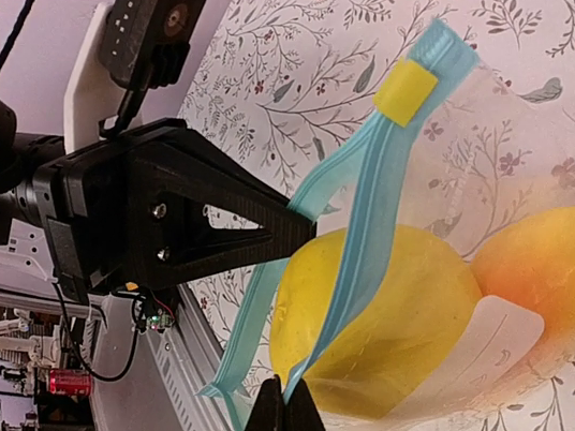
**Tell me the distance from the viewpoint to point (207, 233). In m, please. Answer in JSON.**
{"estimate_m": 0.177}

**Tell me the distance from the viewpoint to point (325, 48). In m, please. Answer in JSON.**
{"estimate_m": 0.322}

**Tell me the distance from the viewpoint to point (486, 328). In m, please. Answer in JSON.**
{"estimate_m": 0.105}

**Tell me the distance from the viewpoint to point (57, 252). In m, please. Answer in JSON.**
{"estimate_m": 0.132}

